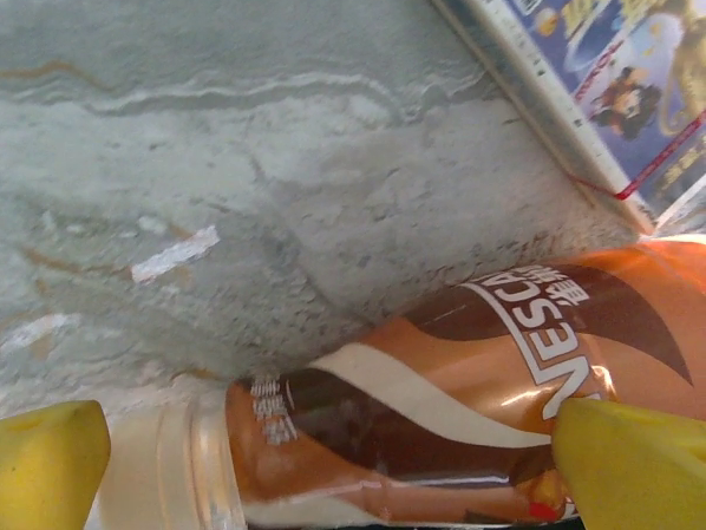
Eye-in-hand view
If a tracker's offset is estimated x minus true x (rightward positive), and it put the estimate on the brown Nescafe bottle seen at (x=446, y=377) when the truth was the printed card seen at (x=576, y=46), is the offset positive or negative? negative
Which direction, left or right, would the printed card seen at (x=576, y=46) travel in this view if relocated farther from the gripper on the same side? right
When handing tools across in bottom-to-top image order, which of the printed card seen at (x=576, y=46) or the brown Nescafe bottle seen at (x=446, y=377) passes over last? the printed card
